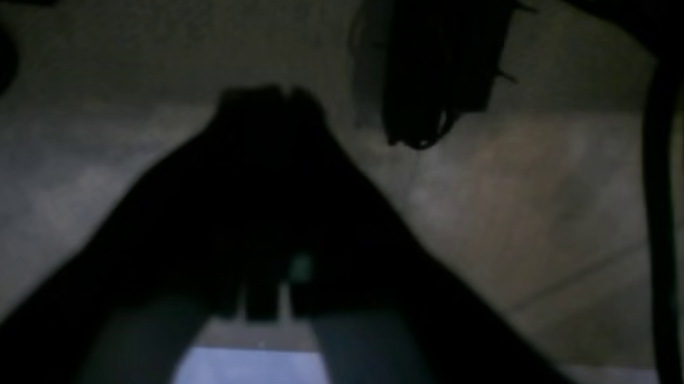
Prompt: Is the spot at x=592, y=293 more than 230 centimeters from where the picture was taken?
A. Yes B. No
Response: B

